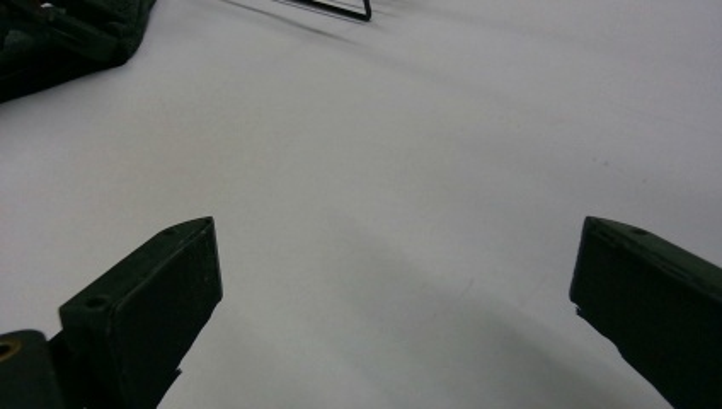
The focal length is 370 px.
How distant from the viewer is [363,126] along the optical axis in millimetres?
203

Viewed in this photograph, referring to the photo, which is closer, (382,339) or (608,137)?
(382,339)

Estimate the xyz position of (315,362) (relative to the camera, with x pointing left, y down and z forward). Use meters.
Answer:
(0.016, 0.057, 0.132)

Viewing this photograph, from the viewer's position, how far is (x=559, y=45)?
0.690 feet

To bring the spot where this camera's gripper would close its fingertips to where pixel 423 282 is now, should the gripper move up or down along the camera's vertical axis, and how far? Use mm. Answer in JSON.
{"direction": "down", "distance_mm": 23}

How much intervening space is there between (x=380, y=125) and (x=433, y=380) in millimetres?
129

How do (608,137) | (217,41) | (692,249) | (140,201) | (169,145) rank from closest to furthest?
(692,249), (608,137), (140,201), (169,145), (217,41)

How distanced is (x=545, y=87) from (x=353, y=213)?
122mm

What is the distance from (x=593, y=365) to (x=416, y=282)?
62 mm

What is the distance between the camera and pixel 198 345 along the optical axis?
146 millimetres

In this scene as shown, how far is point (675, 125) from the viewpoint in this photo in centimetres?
16.2

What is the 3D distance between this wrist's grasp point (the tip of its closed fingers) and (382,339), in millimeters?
47

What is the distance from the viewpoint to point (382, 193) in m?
0.173

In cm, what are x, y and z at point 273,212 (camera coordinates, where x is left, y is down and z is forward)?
(4.2, 0.4, 17.9)

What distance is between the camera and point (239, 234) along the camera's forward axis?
17.6 cm

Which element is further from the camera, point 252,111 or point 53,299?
point 252,111

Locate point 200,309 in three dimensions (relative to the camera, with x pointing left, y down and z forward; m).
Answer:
(0.035, 0.023, 0.080)

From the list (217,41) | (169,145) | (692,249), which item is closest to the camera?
(692,249)

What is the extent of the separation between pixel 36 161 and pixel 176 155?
0.379 feet

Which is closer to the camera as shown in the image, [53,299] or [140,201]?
[53,299]

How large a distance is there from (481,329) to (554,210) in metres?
0.059

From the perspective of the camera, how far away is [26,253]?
199 mm

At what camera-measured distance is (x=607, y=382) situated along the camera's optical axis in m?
0.111

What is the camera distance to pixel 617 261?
0.078 metres

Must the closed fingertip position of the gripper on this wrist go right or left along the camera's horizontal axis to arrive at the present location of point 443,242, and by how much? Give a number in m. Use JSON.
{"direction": "right", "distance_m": 0.025}

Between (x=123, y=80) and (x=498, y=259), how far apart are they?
0.314 m

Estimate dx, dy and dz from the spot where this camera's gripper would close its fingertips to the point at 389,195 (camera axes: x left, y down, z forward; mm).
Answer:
(-4, -11, 58)
